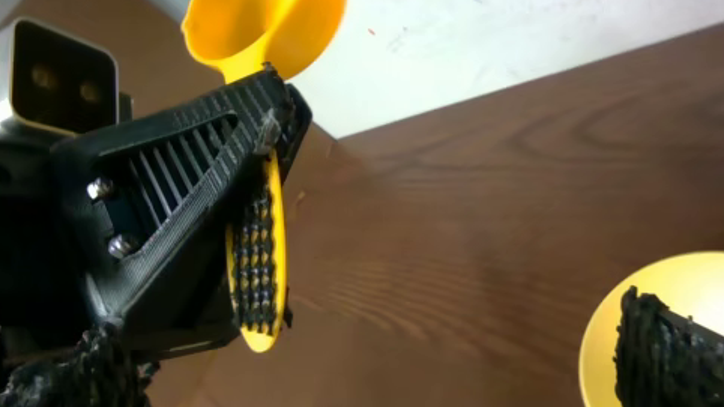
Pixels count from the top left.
Operator: Is the spot at (622, 90) further away from the camera than the spot at (379, 21)?
Robot: no
Operator: the depth at the spot at (87, 8) in millimetres?
Robot: around 789 millimetres
Operator: checking depth order, the spot at (407, 352) or the spot at (156, 138) nearer the camera?
Robot: the spot at (156, 138)
Operator: Find the depth of the spot at (62, 182). Use millimetres.
Robot: around 148 millimetres
Operator: Give me the range from the camera to the spot at (621, 110). Use millimetres.
Robot: around 470 millimetres
